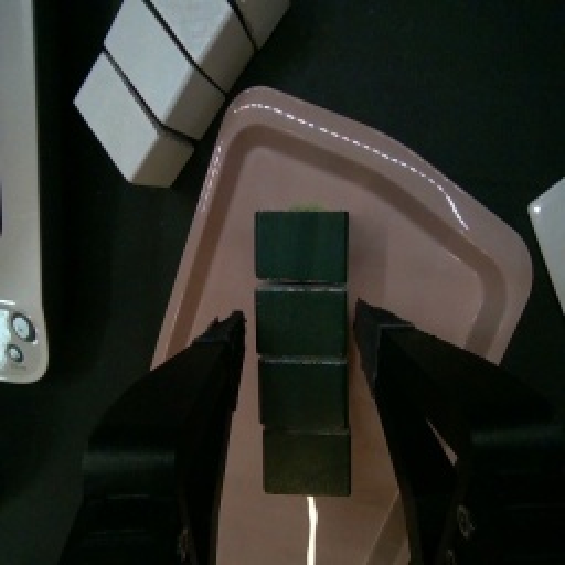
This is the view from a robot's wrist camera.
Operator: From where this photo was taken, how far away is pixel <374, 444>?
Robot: 0.182 metres.
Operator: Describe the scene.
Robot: A black two-fingered gripper is positioned around a row of dark green blocks over a pink dish. White blocks lie in a row near the top left, and parts of other pale objects show at the left and right edges. The surface underneath is black.
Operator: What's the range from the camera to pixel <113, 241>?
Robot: 0.196 metres.
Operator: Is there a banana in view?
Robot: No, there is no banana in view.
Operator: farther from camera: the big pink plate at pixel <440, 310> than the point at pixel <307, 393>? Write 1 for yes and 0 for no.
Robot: 1
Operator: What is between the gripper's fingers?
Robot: A row of dark green blocks is between the gripper's fingers.
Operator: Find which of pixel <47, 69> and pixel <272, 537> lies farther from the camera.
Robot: Pixel <272, 537>.
